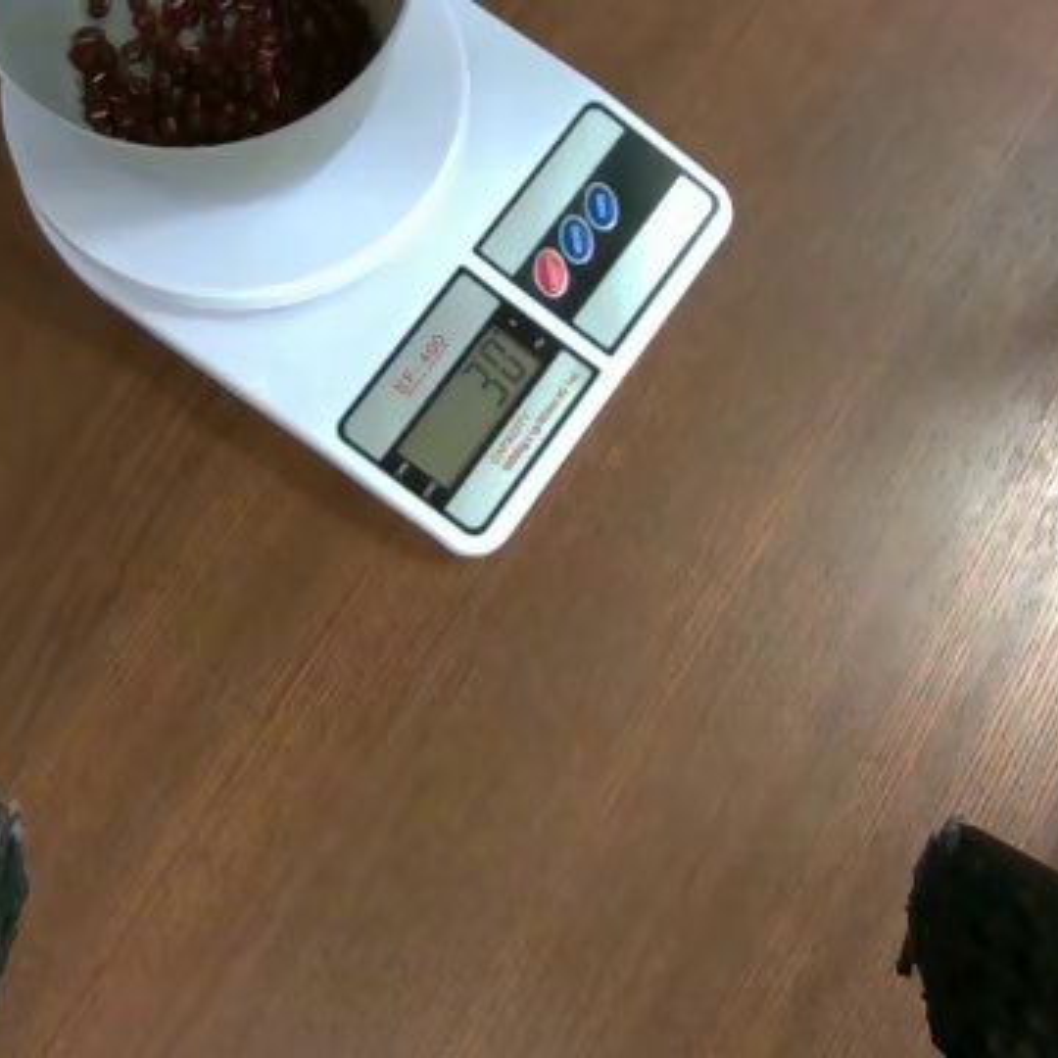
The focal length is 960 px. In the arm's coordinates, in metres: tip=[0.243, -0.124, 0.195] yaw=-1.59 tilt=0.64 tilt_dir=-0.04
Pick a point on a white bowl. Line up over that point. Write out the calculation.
White bowl: at (277, 166)
Where the gripper would land: (470, 763)
Gap right in the picture ≈ -0.054 m
Gap up in the picture ≈ 0.161 m
Picture right, in the arm's axes = (cos(yaw), sin(yaw)) = (cos(-1.59), sin(-1.59)) = (-0.019, -1.000)
Picture up, in the arm's axes = (-sin(yaw), cos(yaw)) = (1.000, -0.019)
Move = gap right × picture right + gap up × picture up = -0.054 × (-0.019, -1.000) + 0.161 × (1.000, -0.019) = (0.162, 0.051) m
New position = tip + move = (0.243, -0.124) + (0.162, 0.051) = (0.405, -0.073) m
Distance to move = √(0.162² + 0.051²) = 0.170 m
Lined up to begin with (within 0.02 m)? 0.170 ≥ 0.02, so no
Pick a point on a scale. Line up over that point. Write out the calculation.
Scale: at (418, 298)
Where the gripper would land: (470, 763)
Gap right in the picture ≈ -0.018 m
Gap up in the picture ≈ 0.143 m
Picture right, in the arm's axes = (cos(yaw), sin(yaw)) = (cos(-1.59), sin(-1.59)) = (-0.019, -1.000)
Picture up, in the arm's axes = (-sin(yaw), cos(yaw)) = (1.000, -0.019)
Move = gap right × picture right + gap up × picture up = -0.018 × (-0.019, -1.000) + 0.143 × (1.000, -0.019) = (0.143, 0.015) m
New position = tip + move = (0.243, -0.124) + (0.143, 0.015) = (0.386, -0.109) m
Distance to move = √(0.143² + 0.015²) = 0.144 m
Lined up to begin with (within 0.02 m)? 0.144 ≥ 0.02, so no
